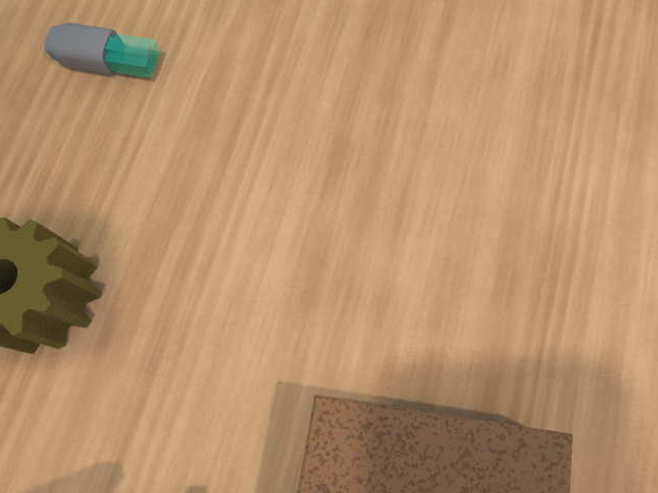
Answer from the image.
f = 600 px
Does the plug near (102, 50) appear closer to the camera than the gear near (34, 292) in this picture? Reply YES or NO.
NO

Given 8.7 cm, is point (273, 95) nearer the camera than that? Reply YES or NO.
NO

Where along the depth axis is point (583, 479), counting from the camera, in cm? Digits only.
16.5

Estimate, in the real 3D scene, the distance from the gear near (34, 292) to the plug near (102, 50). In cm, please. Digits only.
8.9

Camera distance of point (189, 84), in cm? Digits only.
22.0

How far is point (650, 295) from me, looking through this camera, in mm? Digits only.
178

